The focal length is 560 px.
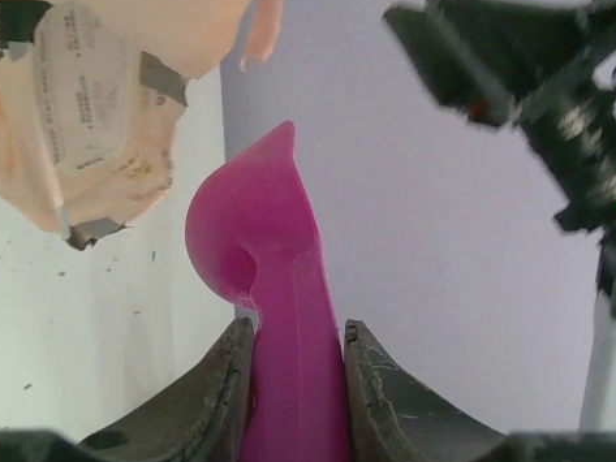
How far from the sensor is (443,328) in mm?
800

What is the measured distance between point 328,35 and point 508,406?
595 mm

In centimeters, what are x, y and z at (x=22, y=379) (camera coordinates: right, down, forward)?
(-22.2, 11.6, 42.7)

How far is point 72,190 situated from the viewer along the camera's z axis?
1.001 ft

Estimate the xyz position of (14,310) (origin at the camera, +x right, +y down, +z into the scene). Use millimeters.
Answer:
(-226, 61, 425)

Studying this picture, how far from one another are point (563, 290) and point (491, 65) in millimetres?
530

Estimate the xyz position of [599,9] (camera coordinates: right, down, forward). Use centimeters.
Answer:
(15.9, -12.0, 31.0)

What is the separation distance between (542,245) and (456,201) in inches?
5.12

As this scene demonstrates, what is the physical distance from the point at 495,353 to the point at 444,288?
0.12m

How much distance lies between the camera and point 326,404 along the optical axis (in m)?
0.11

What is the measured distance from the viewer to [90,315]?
50.9 centimetres

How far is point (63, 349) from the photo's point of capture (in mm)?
471

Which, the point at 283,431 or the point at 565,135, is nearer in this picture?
the point at 283,431

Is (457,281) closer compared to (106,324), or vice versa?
(106,324)

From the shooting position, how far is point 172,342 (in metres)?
0.64

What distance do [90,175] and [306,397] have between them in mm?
255

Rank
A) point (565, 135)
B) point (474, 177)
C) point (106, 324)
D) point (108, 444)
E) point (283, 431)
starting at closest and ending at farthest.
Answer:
1. point (108, 444)
2. point (283, 431)
3. point (565, 135)
4. point (106, 324)
5. point (474, 177)

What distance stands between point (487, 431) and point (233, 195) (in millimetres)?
93

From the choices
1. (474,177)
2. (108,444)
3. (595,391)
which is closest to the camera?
(108,444)

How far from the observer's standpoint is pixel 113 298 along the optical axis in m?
0.55

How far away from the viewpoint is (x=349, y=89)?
32.75 inches

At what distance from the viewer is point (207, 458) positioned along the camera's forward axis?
6.8 cm

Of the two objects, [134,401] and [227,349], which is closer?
[227,349]
